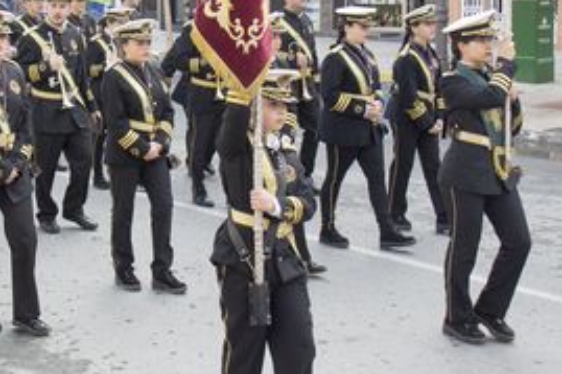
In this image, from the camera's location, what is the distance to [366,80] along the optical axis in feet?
28.2

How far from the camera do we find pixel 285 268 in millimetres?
4818

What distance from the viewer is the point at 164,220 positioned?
7.38 meters

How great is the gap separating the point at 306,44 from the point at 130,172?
3.18 meters

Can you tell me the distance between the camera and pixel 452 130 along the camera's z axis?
22.0 ft

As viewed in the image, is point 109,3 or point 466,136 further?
point 109,3

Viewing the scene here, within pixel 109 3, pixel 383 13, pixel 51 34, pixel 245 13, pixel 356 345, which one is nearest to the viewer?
pixel 245 13

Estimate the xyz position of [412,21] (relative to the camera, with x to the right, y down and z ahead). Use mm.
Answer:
(988, -1249, 8687)

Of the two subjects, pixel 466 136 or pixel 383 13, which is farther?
pixel 383 13

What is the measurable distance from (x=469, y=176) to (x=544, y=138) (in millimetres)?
7979

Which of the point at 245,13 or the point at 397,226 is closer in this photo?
the point at 245,13

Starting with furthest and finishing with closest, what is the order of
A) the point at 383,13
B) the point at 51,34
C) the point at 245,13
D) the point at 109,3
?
1. the point at 109,3
2. the point at 383,13
3. the point at 51,34
4. the point at 245,13

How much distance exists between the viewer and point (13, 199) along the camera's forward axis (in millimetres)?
6432

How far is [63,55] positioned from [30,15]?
1.88ft

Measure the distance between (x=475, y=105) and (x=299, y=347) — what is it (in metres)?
2.31

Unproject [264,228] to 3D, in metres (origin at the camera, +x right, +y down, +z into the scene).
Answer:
(-0.07, 0.17, 4.80)

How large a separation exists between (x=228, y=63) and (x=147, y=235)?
4.44 metres

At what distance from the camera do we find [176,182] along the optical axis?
1115 cm

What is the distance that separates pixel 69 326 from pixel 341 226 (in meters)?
3.27

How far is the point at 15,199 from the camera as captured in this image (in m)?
6.44

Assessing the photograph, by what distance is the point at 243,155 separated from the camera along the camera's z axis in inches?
190

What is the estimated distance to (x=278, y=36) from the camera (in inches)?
393

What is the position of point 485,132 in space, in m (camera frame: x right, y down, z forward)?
(1.14, -0.31, 6.56)
